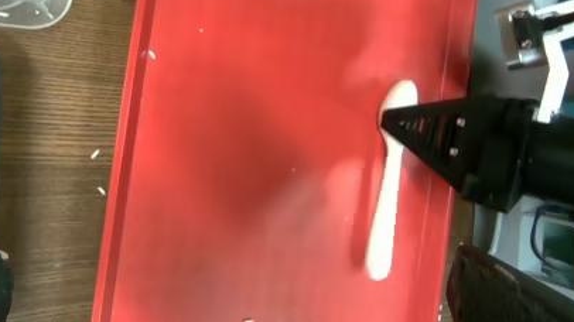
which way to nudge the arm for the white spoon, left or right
Right
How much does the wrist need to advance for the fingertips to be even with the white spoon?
27.2 cm
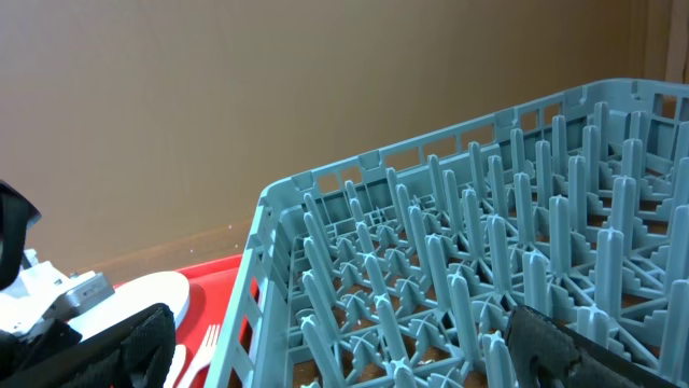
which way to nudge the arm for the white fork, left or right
Left
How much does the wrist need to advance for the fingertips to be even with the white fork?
17.1 cm
